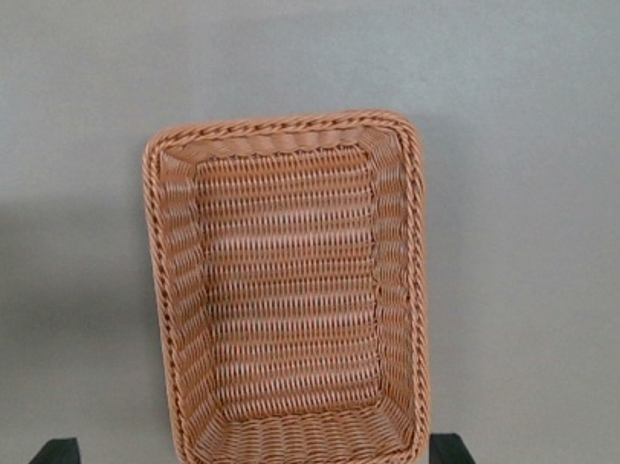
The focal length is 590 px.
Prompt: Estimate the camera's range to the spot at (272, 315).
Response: From where the picture was taken, the spot at (272, 315) is about 60.4 centimetres away.

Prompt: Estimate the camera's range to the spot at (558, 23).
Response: From where the picture was taken, the spot at (558, 23) is about 56.0 centimetres away.

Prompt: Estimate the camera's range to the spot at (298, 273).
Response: From where the picture was taken, the spot at (298, 273) is about 59.6 centimetres away.

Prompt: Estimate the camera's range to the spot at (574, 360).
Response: From where the picture was taken, the spot at (574, 360) is about 61.7 centimetres away.

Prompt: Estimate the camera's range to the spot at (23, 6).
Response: From where the picture was taken, the spot at (23, 6) is about 55.0 centimetres away.

